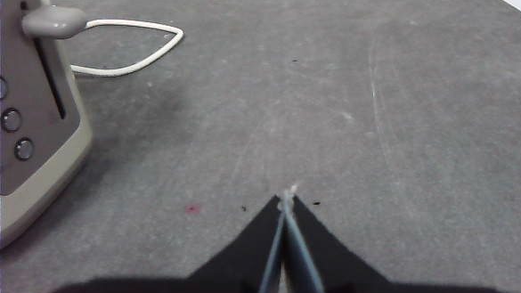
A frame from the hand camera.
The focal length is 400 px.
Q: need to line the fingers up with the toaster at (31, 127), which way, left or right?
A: Pretty sure it's left.
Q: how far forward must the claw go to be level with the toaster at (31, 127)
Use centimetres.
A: 11.1 cm.
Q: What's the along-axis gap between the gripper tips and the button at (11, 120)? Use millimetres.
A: About 98 mm.
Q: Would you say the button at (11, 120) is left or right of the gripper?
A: I'd say left.
